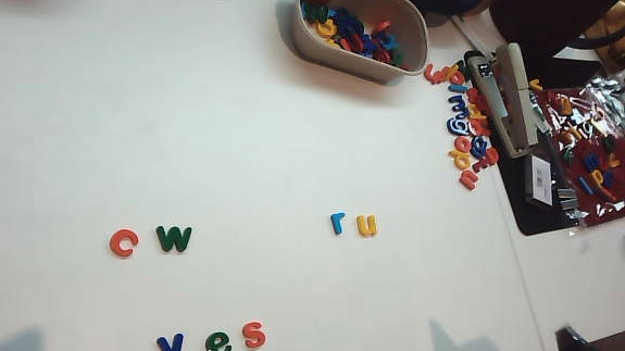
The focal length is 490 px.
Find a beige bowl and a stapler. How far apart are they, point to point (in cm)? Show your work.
Beige bowl: pixel (375, 4), depth: about 63.8 cm
Stapler: pixel (517, 121), depth: about 70.0 cm
Gap in the image plane: about 25.3 cm
Depth gap = 70.0 - 63.8 = 6.2 cm
Total distance = sqrt(gap in the image plane^2 + depth gap^2) = sqrt(25.3^2 + 6.2^2) = 26.0 cm
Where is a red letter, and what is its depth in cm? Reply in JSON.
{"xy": [253, 336], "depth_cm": 47.5}
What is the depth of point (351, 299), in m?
0.537
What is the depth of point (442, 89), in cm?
69.8
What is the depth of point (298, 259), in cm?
52.2
